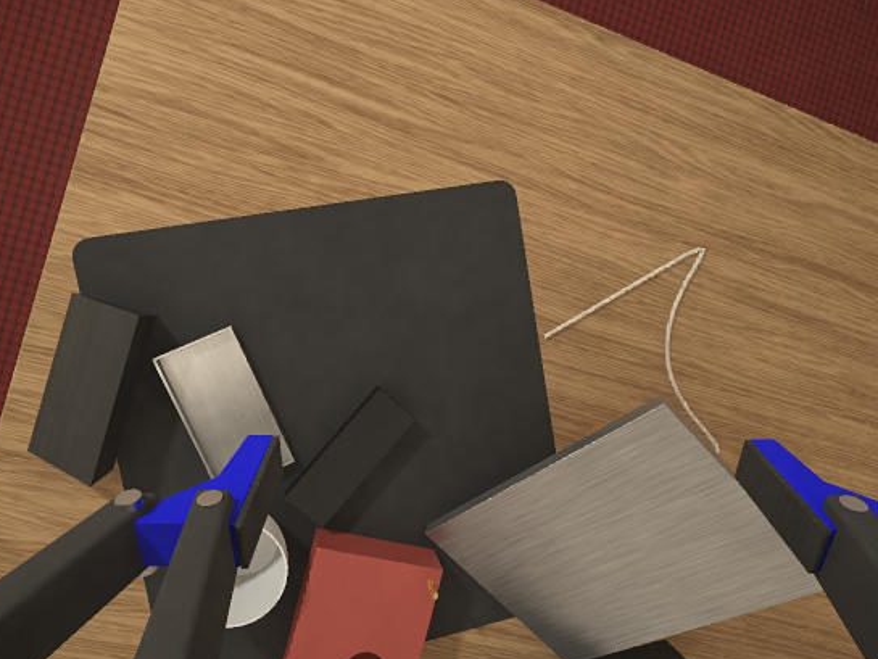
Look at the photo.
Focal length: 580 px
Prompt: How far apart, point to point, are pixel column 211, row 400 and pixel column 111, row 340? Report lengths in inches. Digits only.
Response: 3.0

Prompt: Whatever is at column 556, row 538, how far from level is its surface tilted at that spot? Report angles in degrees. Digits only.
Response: 38

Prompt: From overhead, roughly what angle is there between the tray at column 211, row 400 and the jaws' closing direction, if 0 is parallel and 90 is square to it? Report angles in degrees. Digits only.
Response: 66

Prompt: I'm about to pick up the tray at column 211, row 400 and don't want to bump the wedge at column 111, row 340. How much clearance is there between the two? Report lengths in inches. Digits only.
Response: 0.3

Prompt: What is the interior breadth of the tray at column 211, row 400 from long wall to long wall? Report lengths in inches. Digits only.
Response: 2.1

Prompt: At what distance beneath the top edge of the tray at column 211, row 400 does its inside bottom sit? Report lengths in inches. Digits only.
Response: 0.3

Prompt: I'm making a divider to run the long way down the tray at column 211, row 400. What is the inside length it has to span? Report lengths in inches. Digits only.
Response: 4.0

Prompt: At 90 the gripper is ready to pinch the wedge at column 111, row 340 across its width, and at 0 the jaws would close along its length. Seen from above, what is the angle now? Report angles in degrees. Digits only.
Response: 74

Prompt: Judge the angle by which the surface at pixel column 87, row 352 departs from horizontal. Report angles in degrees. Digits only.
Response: 36

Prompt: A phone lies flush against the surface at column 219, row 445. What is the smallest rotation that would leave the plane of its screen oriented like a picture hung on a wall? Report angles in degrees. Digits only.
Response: 90

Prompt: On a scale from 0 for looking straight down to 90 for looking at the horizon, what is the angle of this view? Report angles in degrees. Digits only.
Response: 12

